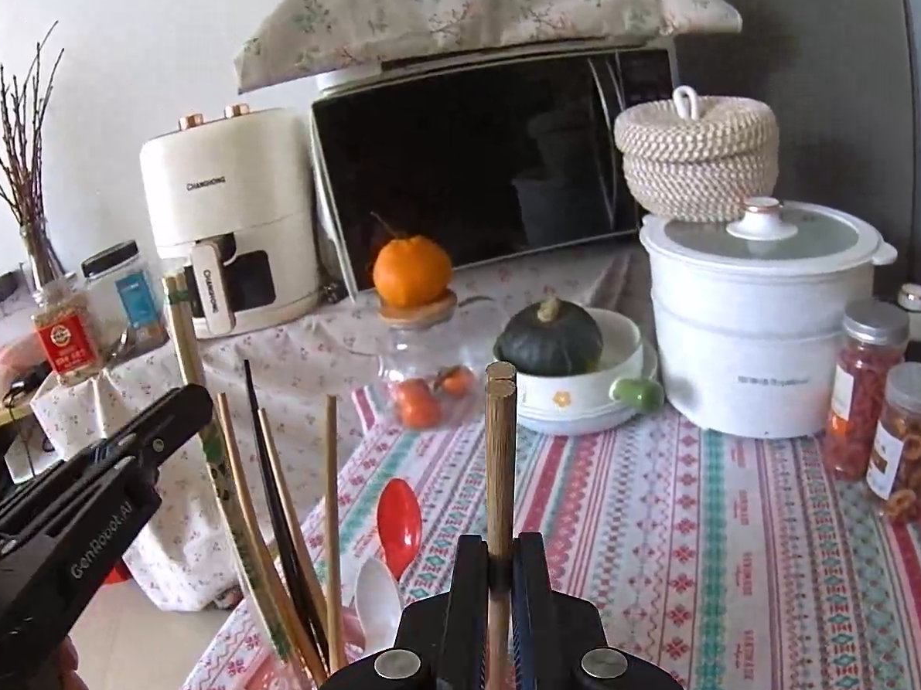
Q1. For which would a laser rangefinder at the camera measure a longer light flight time: the red spoon at (400, 521) or the dark squash at (550, 337)?
A1. the dark squash

Q2. Would a leftward swipe starting at the dark squash at (550, 337), as seen by the camera, head toward the red spoon at (400, 521)?
A2. yes

Q3. If the red spoon at (400, 521) were mistakenly moved to exactly where the dark squash at (550, 337) is, would it shift to the left or right?
A3. right

